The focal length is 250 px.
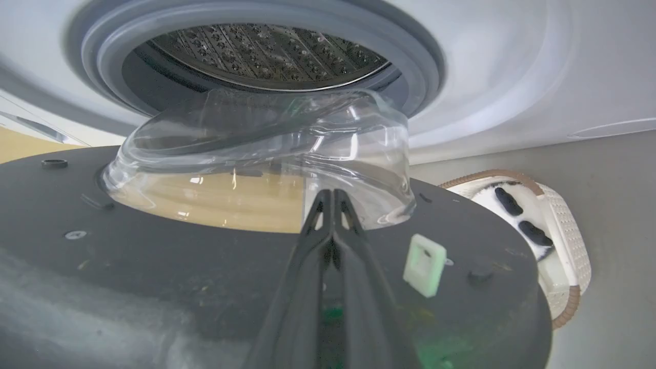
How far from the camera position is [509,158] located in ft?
1.59

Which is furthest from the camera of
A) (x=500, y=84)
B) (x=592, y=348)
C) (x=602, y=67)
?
(x=592, y=348)

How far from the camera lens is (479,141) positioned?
1.202 feet

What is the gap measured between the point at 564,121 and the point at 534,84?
13.3 centimetres

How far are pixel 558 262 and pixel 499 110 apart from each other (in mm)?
222

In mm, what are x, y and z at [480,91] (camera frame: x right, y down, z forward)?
(141, -83, 228)

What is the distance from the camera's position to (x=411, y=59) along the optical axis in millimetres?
181

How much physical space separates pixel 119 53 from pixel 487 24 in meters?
0.23

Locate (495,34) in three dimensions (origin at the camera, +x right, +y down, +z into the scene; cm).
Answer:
(10.4, -9.1, 15.2)

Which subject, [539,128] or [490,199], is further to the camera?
[490,199]

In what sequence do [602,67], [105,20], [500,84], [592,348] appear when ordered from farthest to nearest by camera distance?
[592,348] > [500,84] > [602,67] > [105,20]

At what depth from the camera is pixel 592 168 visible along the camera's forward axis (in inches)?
15.28

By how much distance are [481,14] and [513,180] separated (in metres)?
0.31

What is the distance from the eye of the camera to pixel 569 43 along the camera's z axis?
13.7cm

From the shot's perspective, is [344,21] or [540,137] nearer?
[344,21]

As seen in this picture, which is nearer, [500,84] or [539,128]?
[500,84]

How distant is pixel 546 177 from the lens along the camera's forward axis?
441mm

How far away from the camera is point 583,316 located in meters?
0.39

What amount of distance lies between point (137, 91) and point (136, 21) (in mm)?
160

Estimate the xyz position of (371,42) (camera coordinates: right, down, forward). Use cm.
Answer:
(2.8, -8.9, 16.0)

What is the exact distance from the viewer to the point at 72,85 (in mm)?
202

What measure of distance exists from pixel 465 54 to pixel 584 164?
15.74 inches

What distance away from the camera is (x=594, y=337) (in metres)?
0.37
